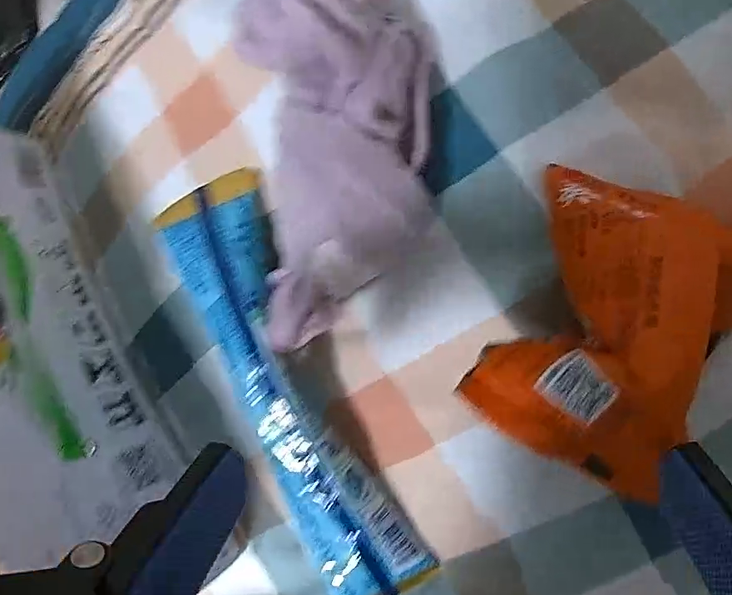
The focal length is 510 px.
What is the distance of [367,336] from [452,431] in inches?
1.60

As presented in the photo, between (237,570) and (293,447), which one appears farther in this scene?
(237,570)

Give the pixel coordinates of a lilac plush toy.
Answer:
[345, 131]

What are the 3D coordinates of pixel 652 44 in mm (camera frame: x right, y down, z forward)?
(85, -79, 125)

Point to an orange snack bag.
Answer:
[621, 331]

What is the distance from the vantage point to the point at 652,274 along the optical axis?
0.110m

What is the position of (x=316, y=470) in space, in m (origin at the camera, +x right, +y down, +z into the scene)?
(-0.017, 0.057, 0.161)

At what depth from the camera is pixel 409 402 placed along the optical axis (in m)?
0.159

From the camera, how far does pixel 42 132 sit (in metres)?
0.230

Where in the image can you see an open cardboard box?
[4, 314]

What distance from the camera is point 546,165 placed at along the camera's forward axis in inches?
5.56

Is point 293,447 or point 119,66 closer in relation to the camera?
point 293,447

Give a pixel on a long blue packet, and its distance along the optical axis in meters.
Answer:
(288, 436), 0.162 meters

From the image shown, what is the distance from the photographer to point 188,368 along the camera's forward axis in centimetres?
19.0

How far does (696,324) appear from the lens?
0.344 ft

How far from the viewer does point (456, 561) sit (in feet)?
0.511

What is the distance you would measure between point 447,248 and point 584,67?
7.1 cm

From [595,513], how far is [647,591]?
0.038 meters

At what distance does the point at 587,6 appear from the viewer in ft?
0.431

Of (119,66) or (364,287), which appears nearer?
(364,287)

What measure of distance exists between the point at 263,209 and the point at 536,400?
0.369 feet
